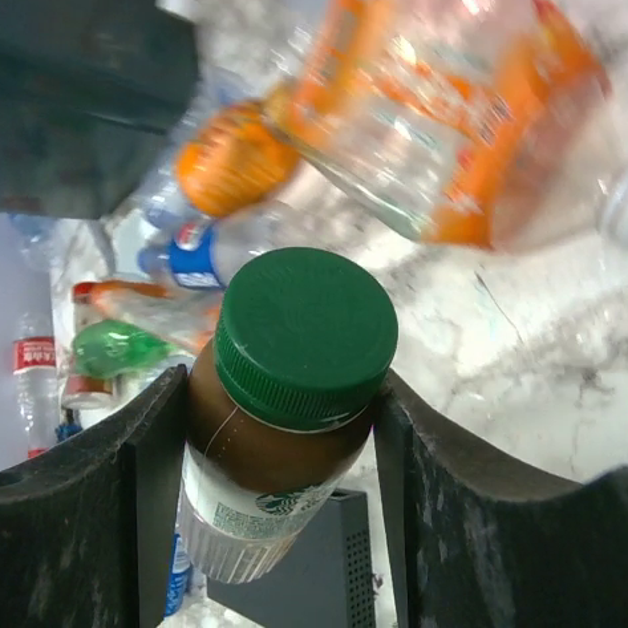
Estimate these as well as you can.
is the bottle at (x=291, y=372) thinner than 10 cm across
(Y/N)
Y.
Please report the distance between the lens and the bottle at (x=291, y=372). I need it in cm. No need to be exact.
The depth is 10 cm.
